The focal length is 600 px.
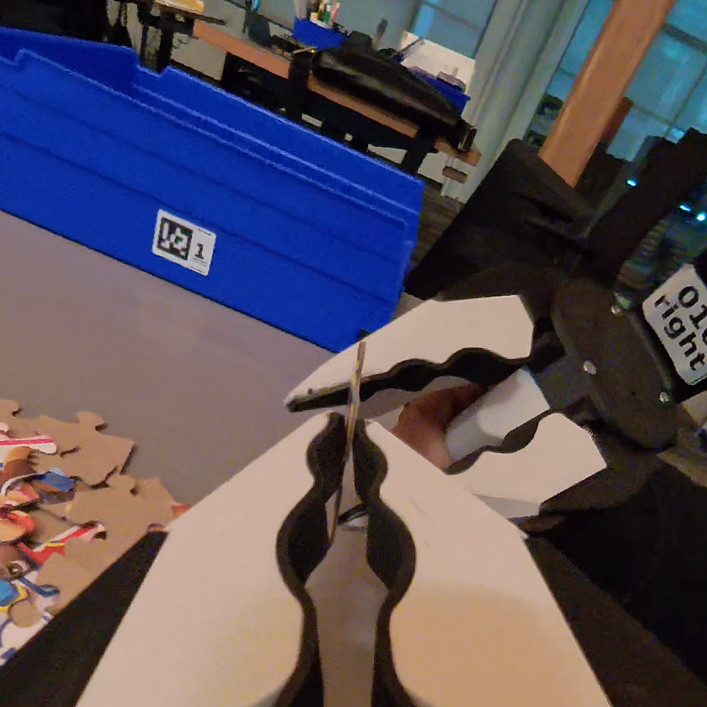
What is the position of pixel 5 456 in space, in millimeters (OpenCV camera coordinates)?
(-133, 40, 227)

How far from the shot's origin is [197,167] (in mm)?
405

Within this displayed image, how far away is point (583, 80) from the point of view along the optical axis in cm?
267.8

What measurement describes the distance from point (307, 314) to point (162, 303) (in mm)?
96

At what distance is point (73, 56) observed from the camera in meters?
0.502

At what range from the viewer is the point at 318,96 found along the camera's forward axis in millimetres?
1651

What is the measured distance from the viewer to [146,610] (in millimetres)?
76

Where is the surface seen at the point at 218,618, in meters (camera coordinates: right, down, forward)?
(-0.018, 0.036, 0.075)

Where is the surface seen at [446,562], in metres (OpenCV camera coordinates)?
(0.014, 0.032, 0.086)

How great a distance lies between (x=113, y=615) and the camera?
7.6 cm

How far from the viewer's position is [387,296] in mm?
419

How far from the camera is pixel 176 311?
40.8cm

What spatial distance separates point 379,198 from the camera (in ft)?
1.933
